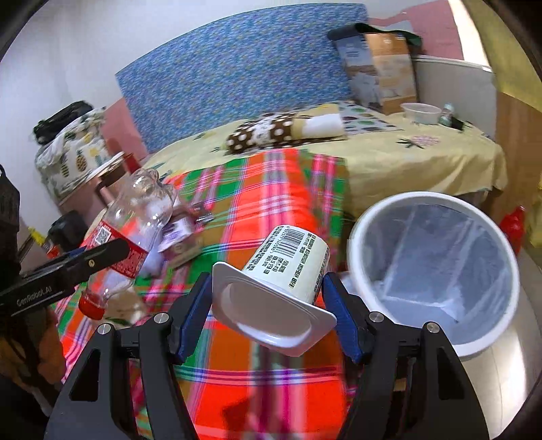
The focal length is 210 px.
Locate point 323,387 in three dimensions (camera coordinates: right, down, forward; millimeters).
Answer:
(44, 123, 118)

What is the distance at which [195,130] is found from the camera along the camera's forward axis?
4.487ft

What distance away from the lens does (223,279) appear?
9.5 cm

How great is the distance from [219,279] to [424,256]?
1.086 feet

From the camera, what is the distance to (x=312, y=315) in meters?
0.085

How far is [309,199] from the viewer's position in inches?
13.18

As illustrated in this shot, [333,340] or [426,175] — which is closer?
[333,340]

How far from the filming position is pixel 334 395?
4.47 inches

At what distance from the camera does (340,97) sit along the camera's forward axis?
1.206 metres

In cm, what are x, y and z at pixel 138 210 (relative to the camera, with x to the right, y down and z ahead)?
(-11.1, -1.3, 15.8)

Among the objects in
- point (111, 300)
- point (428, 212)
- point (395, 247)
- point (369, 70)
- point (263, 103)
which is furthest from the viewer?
point (263, 103)

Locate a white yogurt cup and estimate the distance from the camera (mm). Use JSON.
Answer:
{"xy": [288, 267], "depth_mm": 102}

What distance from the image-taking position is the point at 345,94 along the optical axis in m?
1.188

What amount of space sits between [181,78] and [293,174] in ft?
4.401

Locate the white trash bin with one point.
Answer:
[446, 265]

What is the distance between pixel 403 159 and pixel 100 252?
693 millimetres

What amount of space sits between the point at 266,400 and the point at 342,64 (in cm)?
159.2

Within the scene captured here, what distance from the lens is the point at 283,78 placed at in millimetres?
1145

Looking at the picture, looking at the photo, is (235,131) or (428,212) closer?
(428,212)
